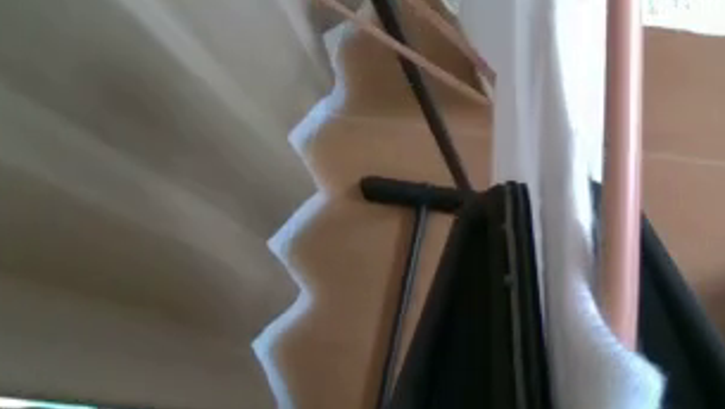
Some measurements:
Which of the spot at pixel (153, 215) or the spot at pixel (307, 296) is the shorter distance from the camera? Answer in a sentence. Of the spot at pixel (153, 215) and the spot at pixel (307, 296), the one in front from the camera's view is the spot at pixel (153, 215).
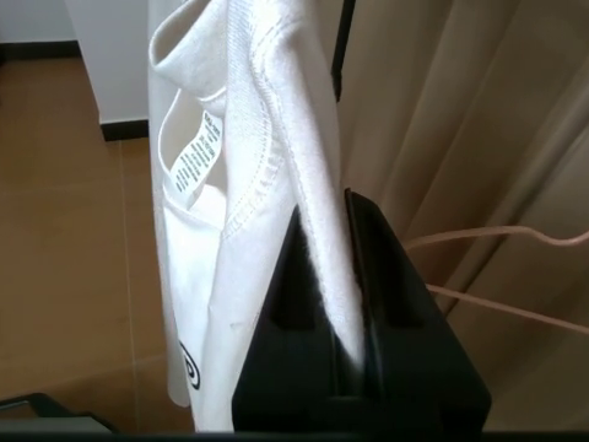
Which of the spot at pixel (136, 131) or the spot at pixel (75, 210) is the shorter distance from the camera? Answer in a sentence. Of the spot at pixel (136, 131) and the spot at pixel (75, 210), the one in front from the camera's view is the spot at pixel (75, 210).
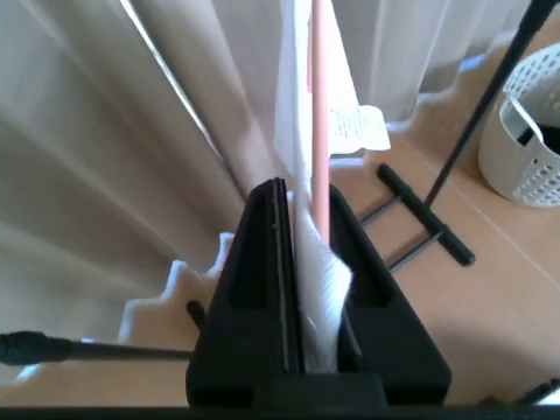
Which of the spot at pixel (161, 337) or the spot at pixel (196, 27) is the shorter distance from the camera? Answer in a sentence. Of the spot at pixel (161, 337) and the spot at pixel (196, 27), the one in front from the camera's view is the spot at pixel (196, 27).
